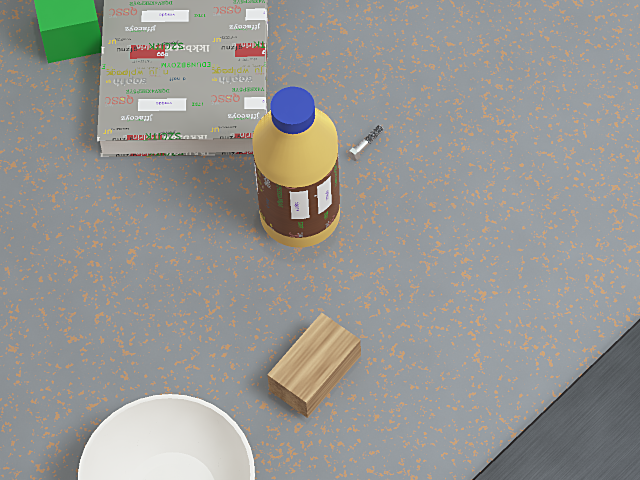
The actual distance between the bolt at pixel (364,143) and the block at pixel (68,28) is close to 0.24 meters.
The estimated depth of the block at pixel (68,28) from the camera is 1.65 meters.
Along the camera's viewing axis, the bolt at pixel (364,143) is 1.63 meters out.
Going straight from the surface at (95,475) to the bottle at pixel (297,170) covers 0.25 meters.
